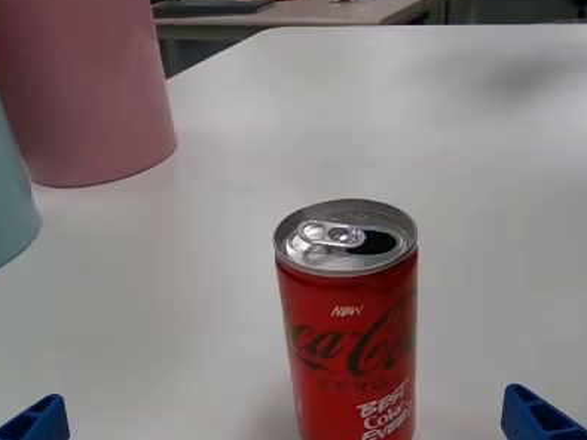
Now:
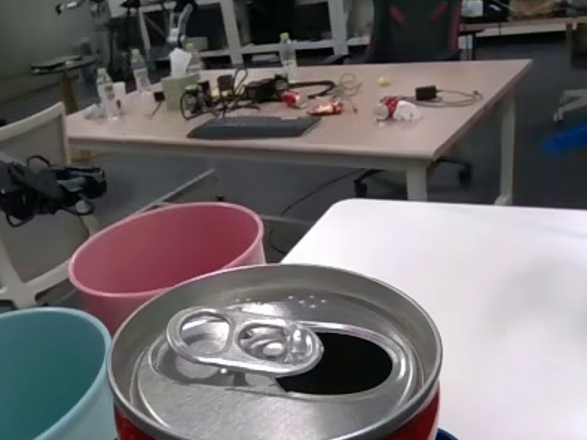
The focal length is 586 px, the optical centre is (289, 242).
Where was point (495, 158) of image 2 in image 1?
hidden
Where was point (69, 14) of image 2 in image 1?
out of view
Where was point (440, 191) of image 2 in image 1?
hidden
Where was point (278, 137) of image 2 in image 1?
[231, 15]
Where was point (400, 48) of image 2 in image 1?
out of view
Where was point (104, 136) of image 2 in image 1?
hidden
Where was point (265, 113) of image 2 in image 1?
out of view
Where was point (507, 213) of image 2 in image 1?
[429, 29]
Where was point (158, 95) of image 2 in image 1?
out of view
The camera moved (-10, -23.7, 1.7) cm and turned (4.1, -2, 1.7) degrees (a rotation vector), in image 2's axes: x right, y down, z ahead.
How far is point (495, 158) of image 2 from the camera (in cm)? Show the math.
Match in image 1: hidden, so can't triangulate
Estimated depth ≈ 343.1 cm
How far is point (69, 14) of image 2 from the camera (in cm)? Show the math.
Match in image 1: out of view, so can't triangulate
Estimated depth ≈ 734.4 cm
